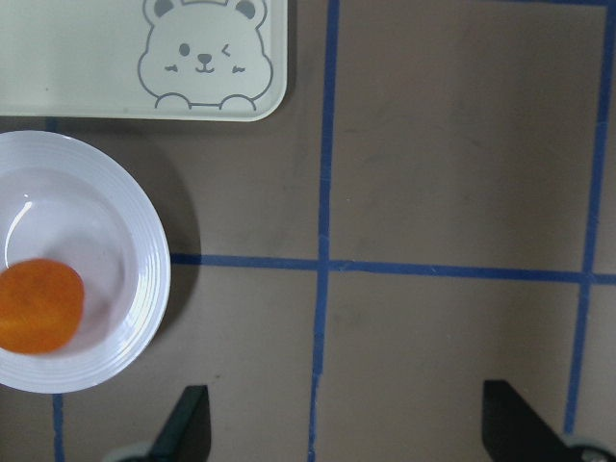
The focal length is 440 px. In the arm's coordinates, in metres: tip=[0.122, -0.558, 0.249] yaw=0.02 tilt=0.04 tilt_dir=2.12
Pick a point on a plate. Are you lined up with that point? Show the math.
Plate: at (73, 209)
Where the gripper would land: (330, 279)
Error right in the picture ≈ -0.227 m
Error up in the picture ≈ 0.070 m
Picture right, in the arm's axes = (cos(yaw), sin(yaw)) = (cos(0.02), sin(0.02)) = (1.000, 0.020)
Picture up, in the arm's axes = (-sin(yaw), cos(yaw)) = (-0.020, 1.000)
Move = error right * picture right + error up * picture up = -0.227 * (1.000, 0.020) + 0.070 * (-0.020, 1.000) = (-0.228, 0.065) m
New position = tip + move = (0.122, -0.558) + (-0.228, 0.065) = (-0.106, -0.493) m
Distance to move = sqrt((-0.228)^2 + 0.065^2) = 0.237 m
Lined up (within 0.02 m)? 0.237 >= 0.02, so no
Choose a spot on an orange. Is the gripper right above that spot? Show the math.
Orange: at (41, 291)
Where the gripper would land: (330, 279)
Error right in the picture ≈ -0.234 m
Error up in the picture ≈ 0.004 m
Picture right, in the arm's axes = (cos(yaw), sin(yaw)) = (cos(0.02), sin(0.02)) = (1.000, 0.020)
Picture up, in the arm's axes = (-sin(yaw), cos(yaw)) = (-0.020, 1.000)
Move = error right * picture right + error up * picture up = -0.234 * (1.000, 0.020) + 0.004 * (-0.020, 1.000) = (-0.234, -0.001) m
New position = tip + move = (0.122, -0.558) + (-0.234, -0.001) = (-0.112, -0.559) m
Distance to move = sqrt((-0.234)^2 + (-0.001)^2) = 0.234 m
Lined up (within 0.02 m)? 0.234 >= 0.02, so no
